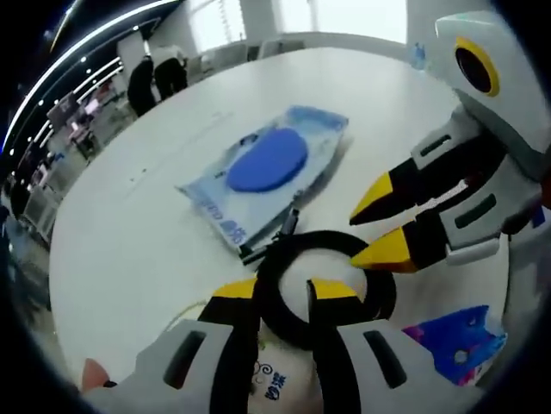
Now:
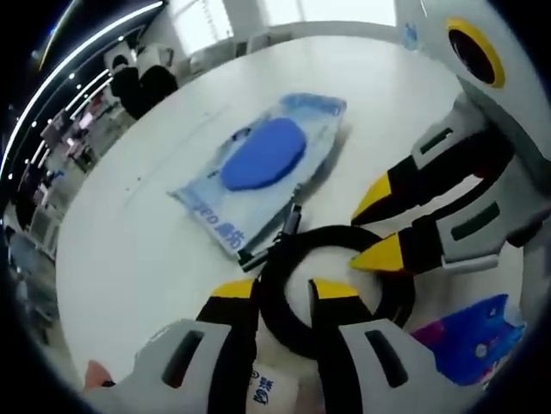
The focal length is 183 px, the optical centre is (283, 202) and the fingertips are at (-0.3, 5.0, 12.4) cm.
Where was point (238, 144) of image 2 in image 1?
[245, 149]
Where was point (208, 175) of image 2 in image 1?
[216, 175]
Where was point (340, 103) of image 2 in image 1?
[342, 120]
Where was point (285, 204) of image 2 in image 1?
[285, 208]
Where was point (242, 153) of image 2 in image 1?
[248, 157]
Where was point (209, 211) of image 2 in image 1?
[215, 208]
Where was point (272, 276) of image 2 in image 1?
[269, 272]
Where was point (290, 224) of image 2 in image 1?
[288, 226]
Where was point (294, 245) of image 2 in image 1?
[291, 244]
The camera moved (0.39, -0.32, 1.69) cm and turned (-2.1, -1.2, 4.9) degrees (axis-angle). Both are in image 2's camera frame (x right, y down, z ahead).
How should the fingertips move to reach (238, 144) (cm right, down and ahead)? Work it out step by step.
Match in image 1: (245, 149)
Lens distortion: small
Corrected for the turn = (245, 149) rotated by (2.1, 1.2, -4.9) degrees = (244, 145)
Parallax in x = 244 - 238 = 6 px, too small to triangulate
Estimated depth ≈ 21.7 cm
Right of the camera ≈ -5.5 cm
Down from the camera ≈ -7.2 cm
Offset = (right, down, depth) - fingertips = (-5.5, -7.2, 21.7) - (-0.3, 5.0, 12.4) = (-5.2, -12.2, 9.3) cm
Between the fingers? no
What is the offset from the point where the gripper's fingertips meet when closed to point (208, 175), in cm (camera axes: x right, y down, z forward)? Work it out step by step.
Match in image 1: (216, 175)
Lens distortion: small
Corrected for the turn = (216, 175) rotated by (2.1, 1.2, -4.9) degrees = (218, 174)
Parallax in x = 218 - 208 = 10 px
Pixels from centre = 218 - 283 = -65 px
Depth = (focal length · move right - pixels from centre · move ahead) / parallax = (183 · 0.39 - (-65) · 1.69) / 10 = (71.37 - (-109.85)) / 10 = 181.22 / 10 = 18.1 cm
Right of the camera ≈ -7.9 cm
Down from the camera ≈ -2.8 cm
Offset = (right, down, depth) - fingertips = (-7.9, -2.8, 18.1) - (-0.3, 5.0, 12.4) = (-7.6, -7.8, 5.7) cm
Between the fingers? no
